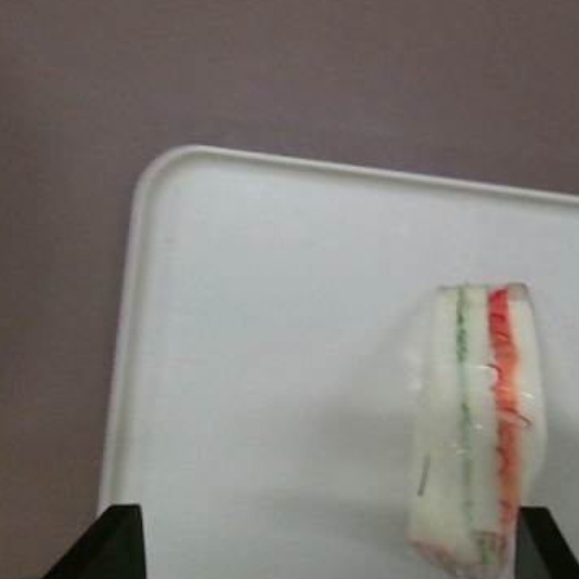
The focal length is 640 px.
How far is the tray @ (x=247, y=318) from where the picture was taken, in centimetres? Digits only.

34.6

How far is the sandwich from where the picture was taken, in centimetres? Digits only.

29.8

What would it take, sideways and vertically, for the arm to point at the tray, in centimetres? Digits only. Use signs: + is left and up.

+6.0, +1.8

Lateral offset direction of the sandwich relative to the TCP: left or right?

right

